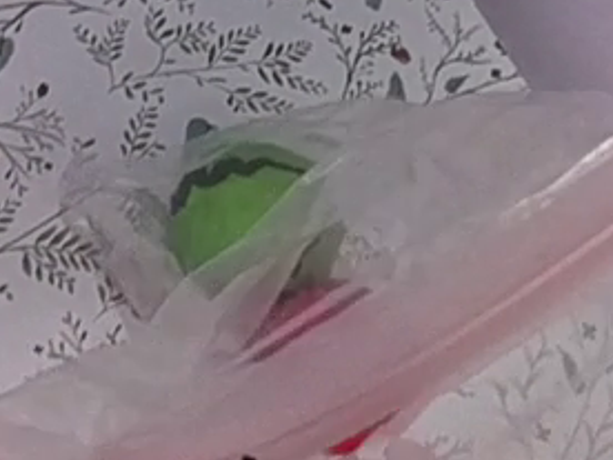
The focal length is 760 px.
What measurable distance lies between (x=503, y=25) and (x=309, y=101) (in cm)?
25.8

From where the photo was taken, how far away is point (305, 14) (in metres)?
0.484

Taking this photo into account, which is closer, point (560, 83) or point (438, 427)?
point (438, 427)

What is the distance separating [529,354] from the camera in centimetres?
44.2

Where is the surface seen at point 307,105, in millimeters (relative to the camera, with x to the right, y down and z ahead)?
(0, -74, 451)

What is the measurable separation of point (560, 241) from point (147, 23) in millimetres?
364

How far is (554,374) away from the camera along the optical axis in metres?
0.443

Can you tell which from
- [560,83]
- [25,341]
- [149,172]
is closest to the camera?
[25,341]

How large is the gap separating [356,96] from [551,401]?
224mm

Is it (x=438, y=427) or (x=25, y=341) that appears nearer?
(x=25, y=341)

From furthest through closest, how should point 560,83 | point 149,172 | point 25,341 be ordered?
point 560,83, point 149,172, point 25,341

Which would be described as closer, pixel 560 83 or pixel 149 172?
pixel 149 172

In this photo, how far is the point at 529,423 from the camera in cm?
41.9

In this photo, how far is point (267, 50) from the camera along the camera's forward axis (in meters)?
0.456

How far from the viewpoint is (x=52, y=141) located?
369 millimetres

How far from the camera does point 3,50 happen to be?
37.6 cm

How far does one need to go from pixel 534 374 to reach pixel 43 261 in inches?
11.14

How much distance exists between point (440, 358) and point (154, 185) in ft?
0.967

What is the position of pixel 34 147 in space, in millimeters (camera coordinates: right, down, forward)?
(-136, -38, 362)

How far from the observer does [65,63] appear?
1.281 feet

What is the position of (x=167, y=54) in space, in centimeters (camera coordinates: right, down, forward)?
(-8.1, -9.9, 42.2)

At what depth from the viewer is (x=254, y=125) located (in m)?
0.420

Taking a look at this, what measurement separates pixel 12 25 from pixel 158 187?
122 millimetres
